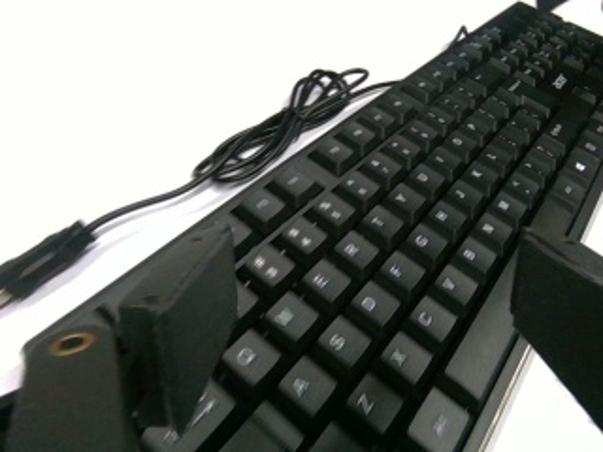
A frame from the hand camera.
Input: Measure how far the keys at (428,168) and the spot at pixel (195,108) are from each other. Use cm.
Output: 13.7 cm
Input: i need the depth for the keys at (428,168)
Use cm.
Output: 19.3 cm
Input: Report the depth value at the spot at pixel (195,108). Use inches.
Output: 9.5 in
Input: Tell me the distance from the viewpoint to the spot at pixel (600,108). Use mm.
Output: 249 mm
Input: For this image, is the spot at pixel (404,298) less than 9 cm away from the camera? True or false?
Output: False
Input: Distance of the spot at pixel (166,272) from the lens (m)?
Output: 0.077 m
